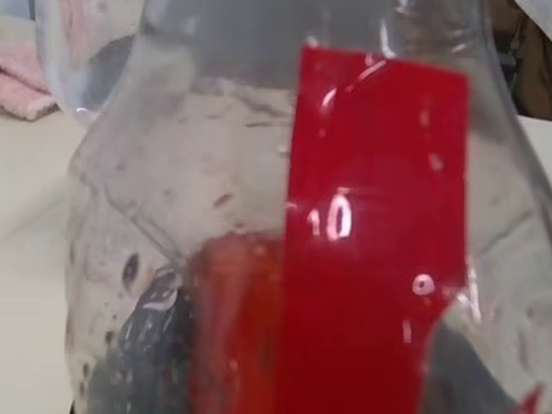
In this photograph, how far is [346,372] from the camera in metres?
0.09

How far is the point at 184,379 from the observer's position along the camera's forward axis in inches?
3.07

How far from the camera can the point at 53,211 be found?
364mm

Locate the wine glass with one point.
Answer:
[91,13]

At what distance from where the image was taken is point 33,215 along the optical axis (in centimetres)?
35.6

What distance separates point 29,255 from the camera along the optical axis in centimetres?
32.1
